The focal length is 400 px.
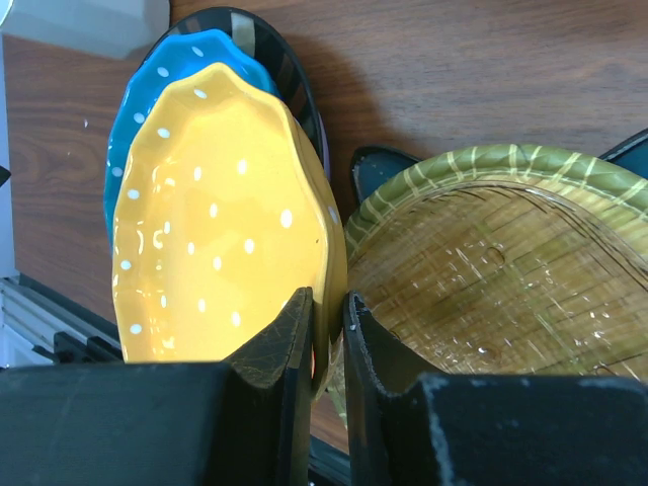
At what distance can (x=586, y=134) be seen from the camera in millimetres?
182

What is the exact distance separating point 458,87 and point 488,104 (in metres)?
0.019

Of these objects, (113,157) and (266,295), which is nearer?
(266,295)

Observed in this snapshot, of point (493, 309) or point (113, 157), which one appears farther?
point (113, 157)

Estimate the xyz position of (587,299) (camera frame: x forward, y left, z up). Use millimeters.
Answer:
(154, -100, -20)

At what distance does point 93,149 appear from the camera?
1.406 ft

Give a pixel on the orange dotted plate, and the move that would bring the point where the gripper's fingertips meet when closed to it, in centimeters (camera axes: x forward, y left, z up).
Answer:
(218, 223), offset (5.6, 5.7, 3.1)

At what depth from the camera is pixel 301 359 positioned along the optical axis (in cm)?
8.5

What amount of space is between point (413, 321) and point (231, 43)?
0.590 ft

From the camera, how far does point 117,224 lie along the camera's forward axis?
0.241m

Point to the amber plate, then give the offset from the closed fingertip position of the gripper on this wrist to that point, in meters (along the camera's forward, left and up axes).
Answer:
(486,262), offset (0.027, -0.070, 0.012)

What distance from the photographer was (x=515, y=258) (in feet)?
0.553

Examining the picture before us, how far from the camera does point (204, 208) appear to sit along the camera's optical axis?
212 mm

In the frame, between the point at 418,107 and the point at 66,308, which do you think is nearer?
the point at 418,107

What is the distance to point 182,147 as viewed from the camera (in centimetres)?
22.1

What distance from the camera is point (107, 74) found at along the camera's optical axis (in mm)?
399

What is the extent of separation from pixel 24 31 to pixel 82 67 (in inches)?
7.04

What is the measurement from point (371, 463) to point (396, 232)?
0.136 metres

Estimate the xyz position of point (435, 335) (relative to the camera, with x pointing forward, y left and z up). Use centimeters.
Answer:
(19.4, -5.1, -4.2)
